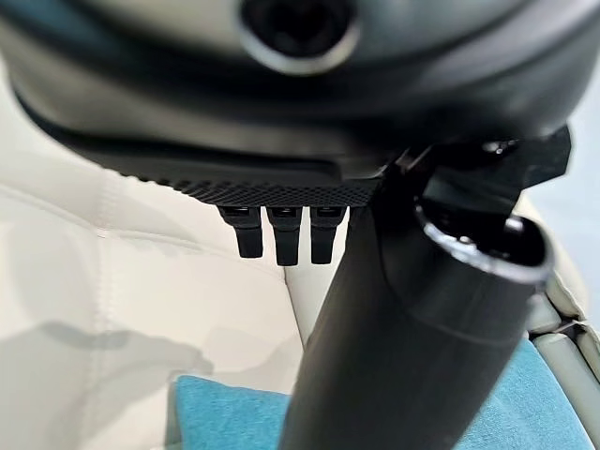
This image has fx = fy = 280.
Question: Of pixel <476, 401> and pixel <102, 353>, which is a longer way from the camera?
Answer: pixel <102, 353>

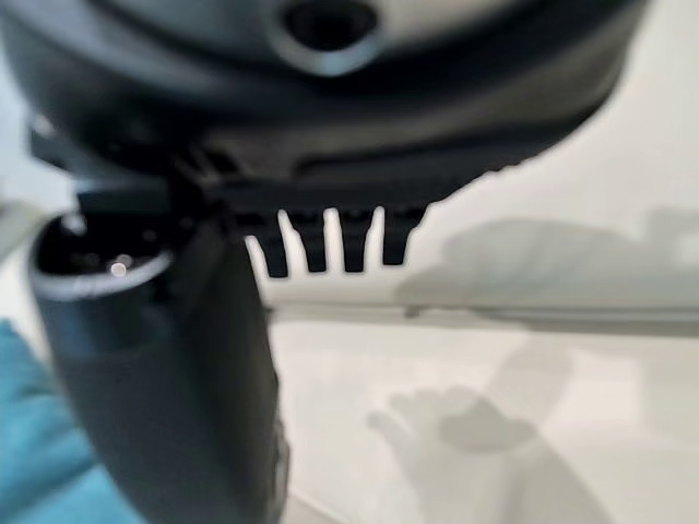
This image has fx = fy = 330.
Question: Of pixel <535, 420> and pixel <447, 181>, which is a longer way from the camera?
Answer: pixel <535, 420>

